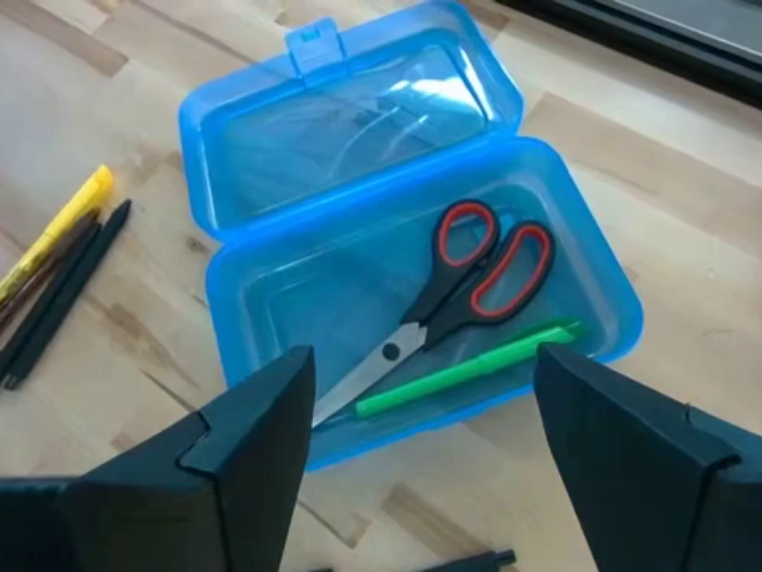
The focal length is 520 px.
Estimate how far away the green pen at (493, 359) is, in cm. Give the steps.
Physical size ≈ 13.4 cm
Opposite edges: (358, 414), (580, 324)
Size in pixels = sqrt((580 - 358)^2 + (414 - 324)^2) = 240 px
Distance = focal length * physical size / size in pixels = 520 * 13.4 / 240 = 29.0 cm
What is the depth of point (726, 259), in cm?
29.9
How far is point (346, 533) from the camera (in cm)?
27.6
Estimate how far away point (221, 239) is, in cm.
31.9
